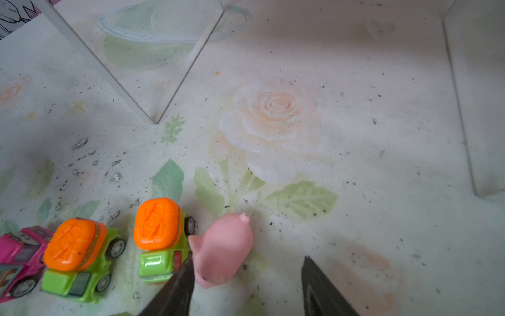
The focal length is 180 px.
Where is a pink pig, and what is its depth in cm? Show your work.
Location: (221, 249)
Edge pixels: (192, 255), (252, 245)
Size in the image = √((252 − 192)² + (255 − 245)²) = 61 px
Real size ≈ 3.7 cm
Depth = focal length × real size / size in the image = 180 × 3.7 / 61 = 10.9 cm
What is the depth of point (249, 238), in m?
0.114
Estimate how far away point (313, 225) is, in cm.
13.0
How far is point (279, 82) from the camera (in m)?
0.193
